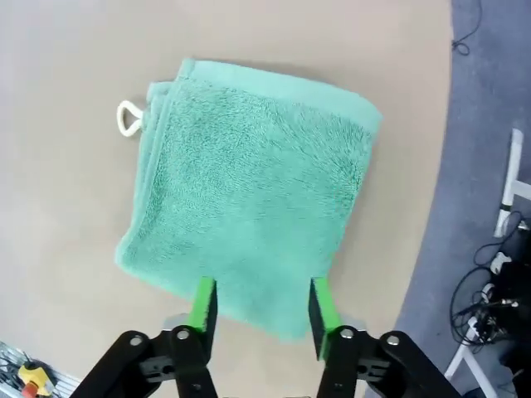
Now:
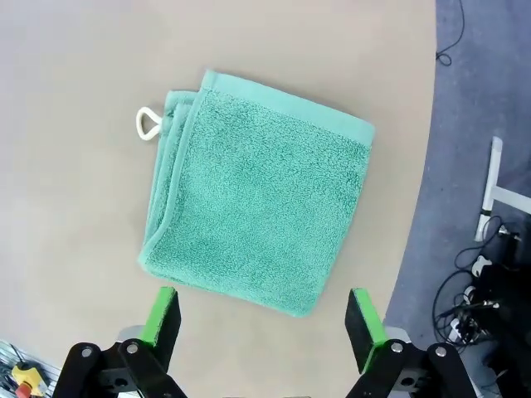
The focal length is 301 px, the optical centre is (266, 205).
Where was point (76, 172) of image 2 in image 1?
[61, 170]
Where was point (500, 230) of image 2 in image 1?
[520, 226]
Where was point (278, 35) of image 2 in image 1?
[261, 14]
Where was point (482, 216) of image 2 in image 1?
[502, 211]
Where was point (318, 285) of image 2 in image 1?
hidden
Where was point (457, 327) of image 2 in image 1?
[475, 325]
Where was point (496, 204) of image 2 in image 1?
[516, 199]
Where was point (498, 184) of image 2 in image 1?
[518, 178]
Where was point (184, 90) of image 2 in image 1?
[166, 81]
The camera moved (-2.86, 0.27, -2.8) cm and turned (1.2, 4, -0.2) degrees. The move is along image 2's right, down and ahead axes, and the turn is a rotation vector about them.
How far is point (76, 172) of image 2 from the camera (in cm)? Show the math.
In image 1: (61, 170)
Lens distortion: too large to triangulate
Depth by eye ≈ 26.6 cm
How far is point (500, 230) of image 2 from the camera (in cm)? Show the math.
In image 1: (520, 226)
Lens distortion: too large to triangulate
Depth by eye ≈ 118.3 cm
